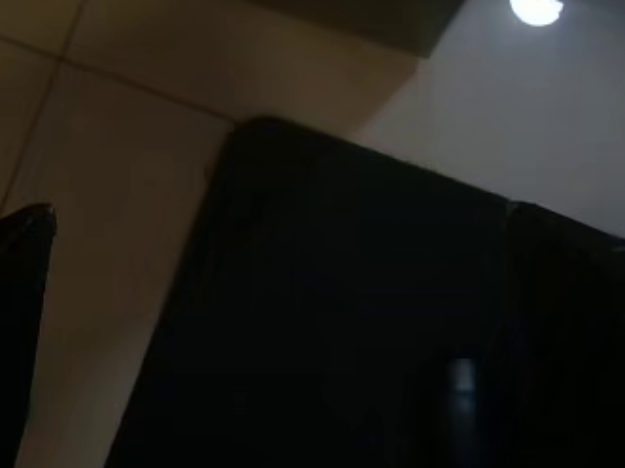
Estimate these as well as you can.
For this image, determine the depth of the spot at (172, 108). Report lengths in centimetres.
approx. 69.7 cm
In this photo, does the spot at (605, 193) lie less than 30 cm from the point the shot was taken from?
no
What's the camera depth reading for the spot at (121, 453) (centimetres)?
approx. 67.9 cm
